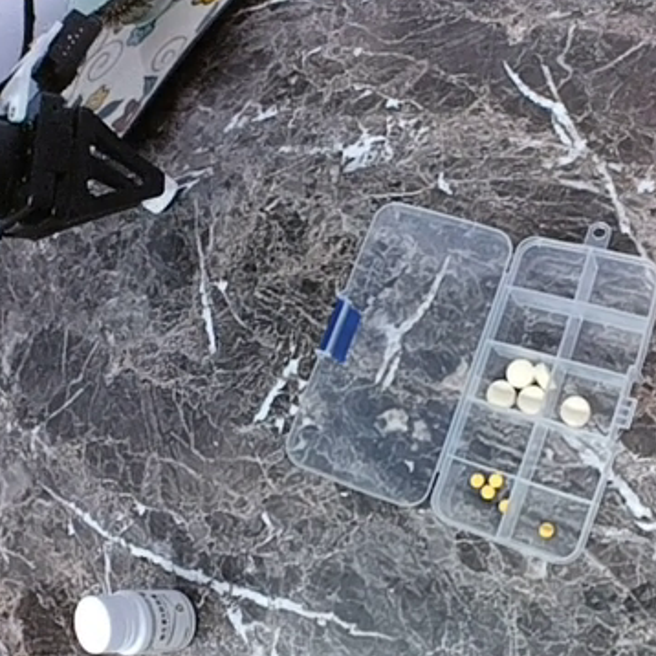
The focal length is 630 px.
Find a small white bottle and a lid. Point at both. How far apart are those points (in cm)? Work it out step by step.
Small white bottle: at (134, 622), depth ≈ 27.1 cm
Lid: at (394, 358), depth ≈ 29.6 cm
Difference in the image plane ≈ 17.8 cm
Depth difference = 29.6 − 27.1 = 2.5 cm
Straight-line distance = √(difference in the image plane² + depth difference²) = √(17.8² + 2.5²) = 18.0 cm
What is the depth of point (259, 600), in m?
0.298
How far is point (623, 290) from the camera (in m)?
0.245
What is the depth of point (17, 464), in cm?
40.6
